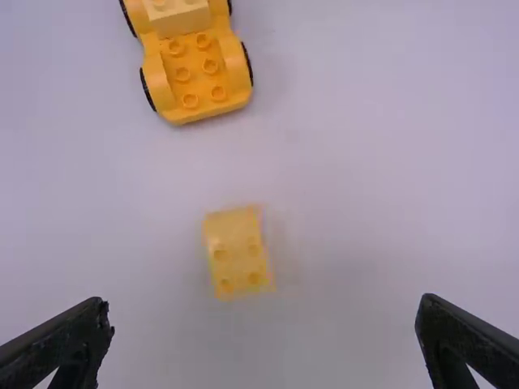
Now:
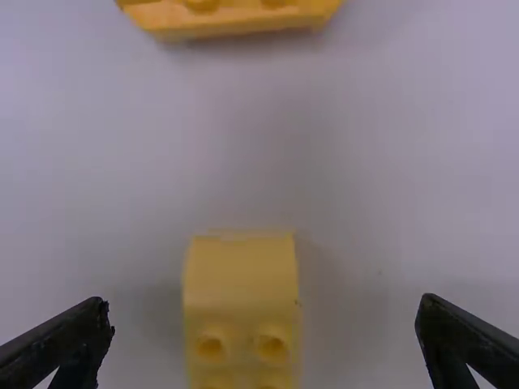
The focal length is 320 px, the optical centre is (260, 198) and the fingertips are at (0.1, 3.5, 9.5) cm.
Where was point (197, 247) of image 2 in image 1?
[208, 219]
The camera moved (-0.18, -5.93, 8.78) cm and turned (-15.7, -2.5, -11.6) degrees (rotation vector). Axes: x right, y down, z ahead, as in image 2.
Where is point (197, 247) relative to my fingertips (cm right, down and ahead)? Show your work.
Same point in image 1: (208, 219)
Lens distortion: small
Without the rotation = (208, 219) rotated by (15.7, 2.5, 11.6) degrees = (227, 121)
Disparity in y = 121 − 247 = -126 px
Pixels from centre = 121 − 198 = -77 px
Depth = (focal length × move down − pixels from centre × move ahead) ÷ disparity = (320 × (-5.93) − (-77) × 8.78) ÷ (-126) = (-1897.6 − (-676.06)) ÷ (-126) = -1221.54 ÷ (-126) = 9.7 cm
Right of the camera = (x − centre x) × depth ÷ focal length = (197 − 260) × 9.7 ÷ 320 = -1.9 cm
Down from the camera = (y − centre y) × depth ÷ focal length = (247 − 198) × 9.7 ÷ 320 = 1.5 cm
Offset = (right, down, depth) − fingertips = (-1.9, 1.5, 9.7) − (0.1, 3.5, 9.5) = (-2.0, -2.0, 0.2) cm
Between the fingers? maybe
